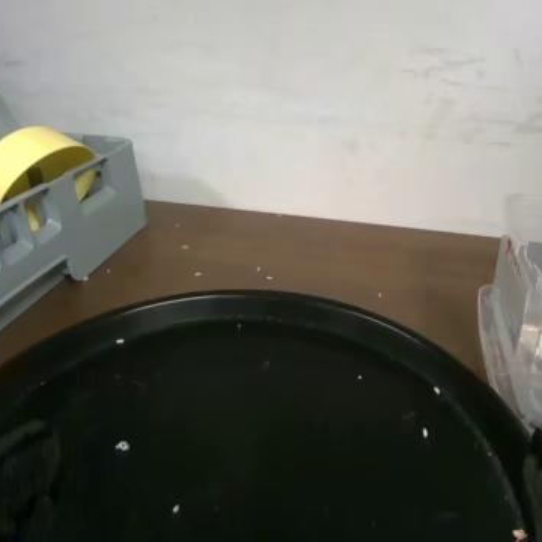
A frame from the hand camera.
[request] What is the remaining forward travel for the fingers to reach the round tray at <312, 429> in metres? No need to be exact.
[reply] ~0.18 m
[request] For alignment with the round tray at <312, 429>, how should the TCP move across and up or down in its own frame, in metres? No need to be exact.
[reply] right: 0.01 m, then down: 0.16 m
